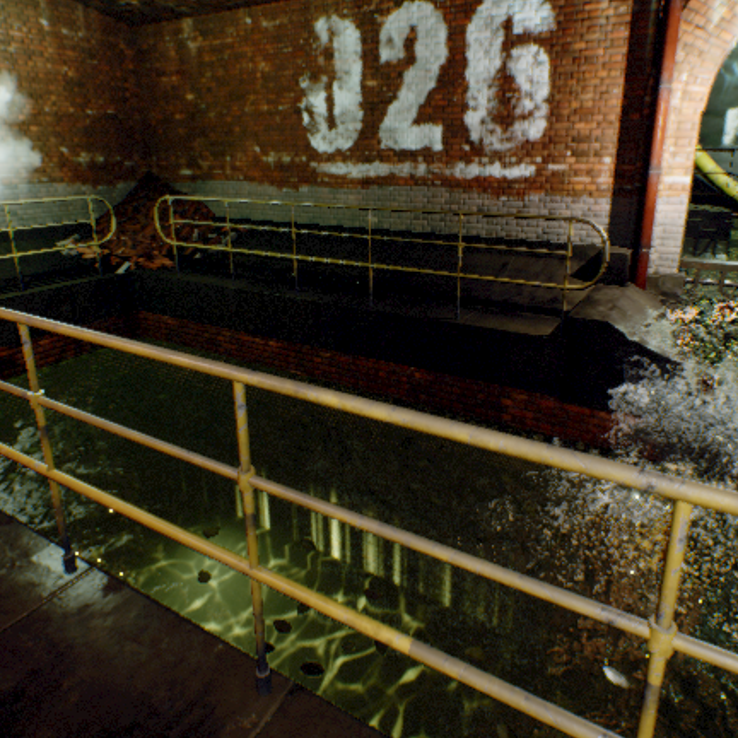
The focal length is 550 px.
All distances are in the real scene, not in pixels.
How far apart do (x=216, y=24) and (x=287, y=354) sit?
21.4 ft

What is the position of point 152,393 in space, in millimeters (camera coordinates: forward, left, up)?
(10432, 4008, -399)

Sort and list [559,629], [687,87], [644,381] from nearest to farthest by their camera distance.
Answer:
1. [644,381]
2. [687,87]
3. [559,629]

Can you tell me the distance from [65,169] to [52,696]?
1063 centimetres

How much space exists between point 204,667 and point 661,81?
24.0 feet

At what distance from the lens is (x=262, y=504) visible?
975 centimetres

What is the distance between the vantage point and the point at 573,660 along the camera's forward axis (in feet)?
24.1

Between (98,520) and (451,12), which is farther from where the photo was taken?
(98,520)

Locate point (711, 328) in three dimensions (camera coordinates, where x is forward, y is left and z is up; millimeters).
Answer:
(6388, -4102, 503)

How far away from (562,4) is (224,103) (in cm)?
637

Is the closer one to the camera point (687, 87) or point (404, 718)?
point (687, 87)

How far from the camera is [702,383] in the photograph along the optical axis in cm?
531

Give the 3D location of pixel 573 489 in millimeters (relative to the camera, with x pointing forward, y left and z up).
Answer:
(6547, -2412, -1379)

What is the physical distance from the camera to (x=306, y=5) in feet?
28.1

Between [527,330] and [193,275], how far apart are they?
5.68m

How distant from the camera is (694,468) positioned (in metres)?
5.73

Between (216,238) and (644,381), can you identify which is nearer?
(644,381)

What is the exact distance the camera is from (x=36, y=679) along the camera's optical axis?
2.33 metres

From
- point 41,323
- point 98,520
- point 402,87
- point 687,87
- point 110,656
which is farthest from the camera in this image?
point 98,520

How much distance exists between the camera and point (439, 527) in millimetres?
7815

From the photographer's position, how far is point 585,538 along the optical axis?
669 centimetres

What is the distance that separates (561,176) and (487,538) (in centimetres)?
508

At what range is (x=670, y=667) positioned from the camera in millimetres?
6668
